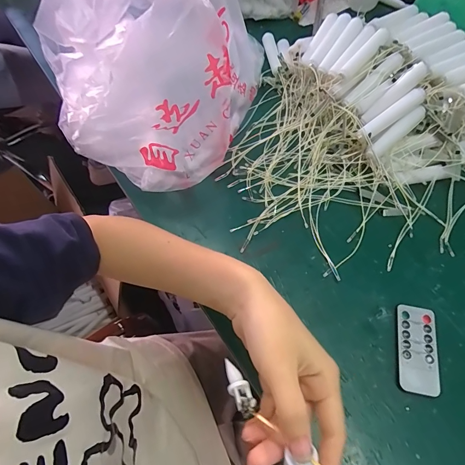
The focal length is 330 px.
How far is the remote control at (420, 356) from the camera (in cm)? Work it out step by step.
Edges: (416, 307), (419, 395)
Real span across the view ≈ 8.8 cm
Apparent span = sqrt((419 - 416)^2 + (395 - 307)^2) = 88 px
Distance = focal length * real span / apparent span = 330 * 8.8 / 88 = 33.0 cm
